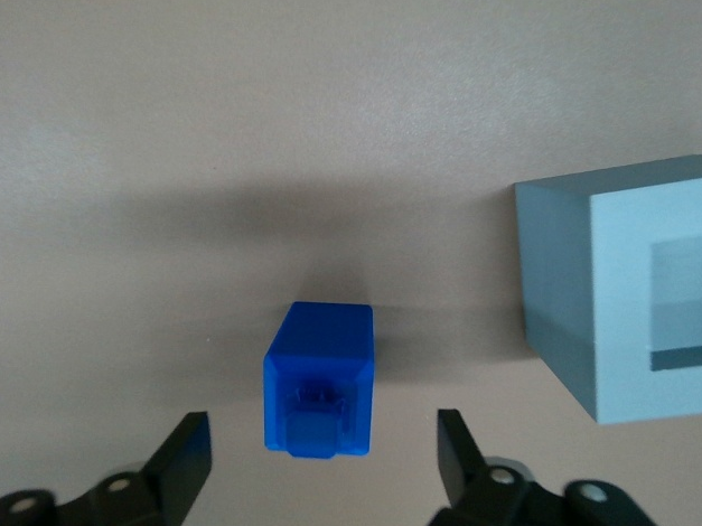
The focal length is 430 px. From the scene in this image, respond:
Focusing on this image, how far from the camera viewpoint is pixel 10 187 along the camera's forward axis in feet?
0.750

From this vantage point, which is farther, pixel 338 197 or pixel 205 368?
pixel 205 368

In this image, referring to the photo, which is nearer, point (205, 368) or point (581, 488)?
point (581, 488)

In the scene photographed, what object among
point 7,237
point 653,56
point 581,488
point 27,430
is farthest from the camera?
point 27,430

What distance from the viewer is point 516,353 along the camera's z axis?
0.240 m

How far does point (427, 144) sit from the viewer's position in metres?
0.217

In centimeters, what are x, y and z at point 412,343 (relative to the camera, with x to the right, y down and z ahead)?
(3.4, 4.5, 24.1)

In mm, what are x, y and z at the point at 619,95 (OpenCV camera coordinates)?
(131, -82, 208)

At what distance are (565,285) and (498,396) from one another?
0.099 meters

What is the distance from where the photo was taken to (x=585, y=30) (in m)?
0.202

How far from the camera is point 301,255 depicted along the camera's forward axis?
232 mm

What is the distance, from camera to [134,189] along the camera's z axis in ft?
0.745

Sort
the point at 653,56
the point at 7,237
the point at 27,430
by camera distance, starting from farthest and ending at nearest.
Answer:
the point at 27,430
the point at 7,237
the point at 653,56

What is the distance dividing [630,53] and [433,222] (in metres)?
0.122

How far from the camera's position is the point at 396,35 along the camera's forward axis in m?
0.205

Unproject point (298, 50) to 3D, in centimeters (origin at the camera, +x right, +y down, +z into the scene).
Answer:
(-2.6, -10.3, 20.9)

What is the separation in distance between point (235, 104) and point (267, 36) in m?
0.036

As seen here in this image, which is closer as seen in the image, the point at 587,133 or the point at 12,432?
the point at 587,133

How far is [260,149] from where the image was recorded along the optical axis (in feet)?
0.722

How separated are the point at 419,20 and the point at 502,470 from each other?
0.637 feet

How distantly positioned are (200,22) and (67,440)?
9.96 inches

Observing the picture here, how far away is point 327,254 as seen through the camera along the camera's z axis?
0.231 m

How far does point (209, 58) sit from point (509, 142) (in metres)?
0.154
